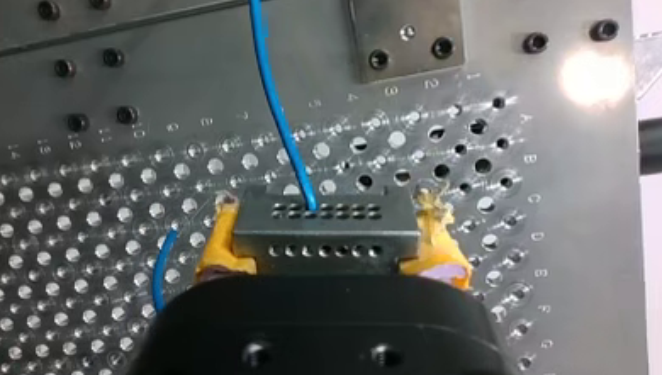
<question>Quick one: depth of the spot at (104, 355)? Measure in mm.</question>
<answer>It's roughly 313 mm from the lens.</answer>
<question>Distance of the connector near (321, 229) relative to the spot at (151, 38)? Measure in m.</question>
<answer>Around 0.209 m.</answer>
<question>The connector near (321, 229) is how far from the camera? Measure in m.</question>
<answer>Close to 0.116 m.</answer>
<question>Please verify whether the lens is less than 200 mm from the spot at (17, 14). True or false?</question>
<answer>false</answer>
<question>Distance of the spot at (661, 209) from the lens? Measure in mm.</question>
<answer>About 284 mm.</answer>
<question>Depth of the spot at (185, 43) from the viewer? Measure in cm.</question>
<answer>Somewhere near 27.7 cm.</answer>
